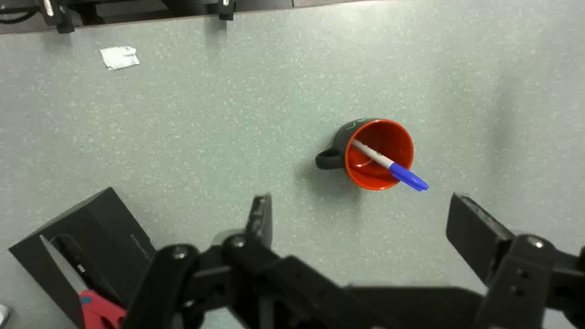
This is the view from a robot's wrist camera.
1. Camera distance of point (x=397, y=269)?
55.6 centimetres
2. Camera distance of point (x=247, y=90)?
45.2 centimetres
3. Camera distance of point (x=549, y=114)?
51.5 centimetres
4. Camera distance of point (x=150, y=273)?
9.9 centimetres
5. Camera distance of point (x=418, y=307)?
8.8 centimetres
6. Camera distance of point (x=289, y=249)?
52.1 centimetres
